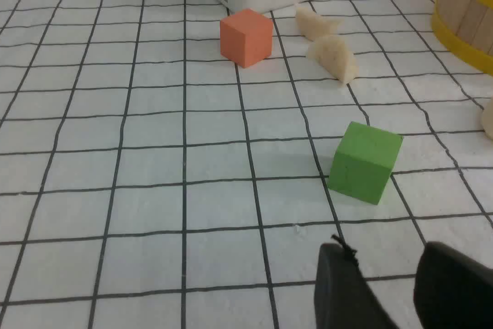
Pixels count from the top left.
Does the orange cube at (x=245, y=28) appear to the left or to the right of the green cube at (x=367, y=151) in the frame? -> left
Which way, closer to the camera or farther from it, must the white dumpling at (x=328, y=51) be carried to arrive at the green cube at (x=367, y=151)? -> closer
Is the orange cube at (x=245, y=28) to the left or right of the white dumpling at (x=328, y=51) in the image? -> left
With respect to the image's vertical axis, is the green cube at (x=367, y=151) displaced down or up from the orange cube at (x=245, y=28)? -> down
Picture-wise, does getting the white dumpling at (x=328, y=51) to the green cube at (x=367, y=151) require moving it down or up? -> down
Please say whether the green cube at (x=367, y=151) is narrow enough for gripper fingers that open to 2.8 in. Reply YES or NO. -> YES
